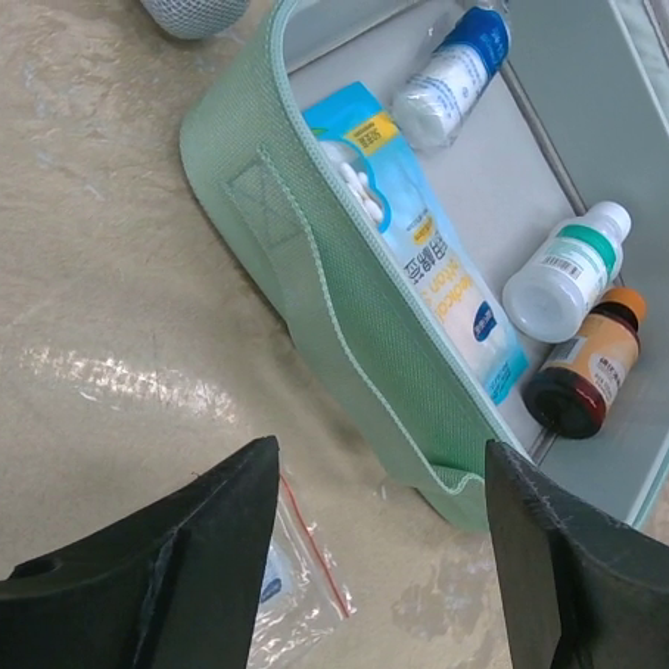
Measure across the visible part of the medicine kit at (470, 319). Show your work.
Actual span ≈ 21.4 cm
Endpoints: (470, 95), (470, 528)
Apparent span = 528 − 95 = 433 px
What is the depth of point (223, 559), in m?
0.10
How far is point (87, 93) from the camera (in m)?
0.21
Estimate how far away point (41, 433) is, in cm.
19.0
